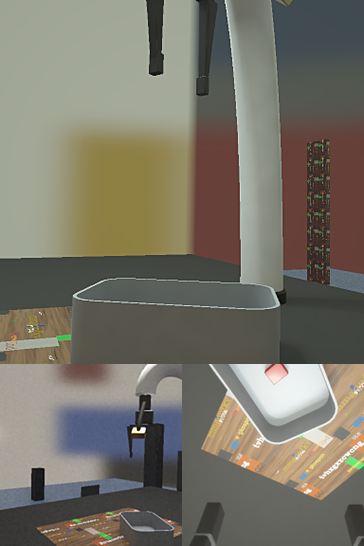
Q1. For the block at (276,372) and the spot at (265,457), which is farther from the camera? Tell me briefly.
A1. That would be the spot at (265,457).

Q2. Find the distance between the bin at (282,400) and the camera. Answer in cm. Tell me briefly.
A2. Depth: 39.2 centimeters.

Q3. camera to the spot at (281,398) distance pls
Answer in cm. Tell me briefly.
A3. It's roughly 39.0 centimeters from the lens.

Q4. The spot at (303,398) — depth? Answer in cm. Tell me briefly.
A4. Roughly 38.7 centimeters.

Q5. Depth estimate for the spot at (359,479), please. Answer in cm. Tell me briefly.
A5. About 53.6 centimeters.

